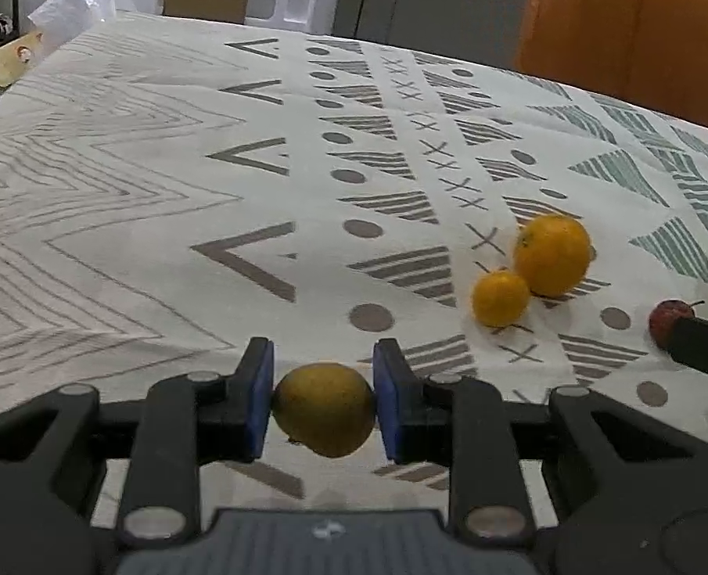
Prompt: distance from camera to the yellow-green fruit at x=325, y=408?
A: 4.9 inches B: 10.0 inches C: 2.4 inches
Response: A

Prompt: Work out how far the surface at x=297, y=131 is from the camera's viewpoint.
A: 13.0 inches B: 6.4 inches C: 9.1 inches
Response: A

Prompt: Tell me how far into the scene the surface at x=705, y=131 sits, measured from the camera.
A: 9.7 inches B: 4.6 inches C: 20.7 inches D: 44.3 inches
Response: C

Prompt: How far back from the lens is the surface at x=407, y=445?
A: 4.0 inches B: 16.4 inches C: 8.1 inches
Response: A

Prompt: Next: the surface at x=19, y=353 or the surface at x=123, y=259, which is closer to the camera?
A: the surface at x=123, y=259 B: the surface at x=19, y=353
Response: B

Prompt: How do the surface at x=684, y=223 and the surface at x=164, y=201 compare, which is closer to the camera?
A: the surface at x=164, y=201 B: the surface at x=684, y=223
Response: A

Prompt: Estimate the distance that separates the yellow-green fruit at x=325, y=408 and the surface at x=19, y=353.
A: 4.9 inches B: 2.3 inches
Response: A

